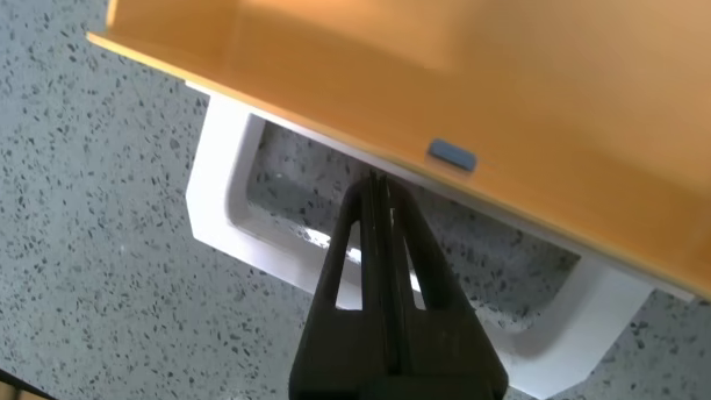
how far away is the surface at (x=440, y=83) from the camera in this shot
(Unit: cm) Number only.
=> 13.9
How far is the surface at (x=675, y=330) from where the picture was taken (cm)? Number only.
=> 14.9
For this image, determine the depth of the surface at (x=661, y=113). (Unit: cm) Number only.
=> 13.0
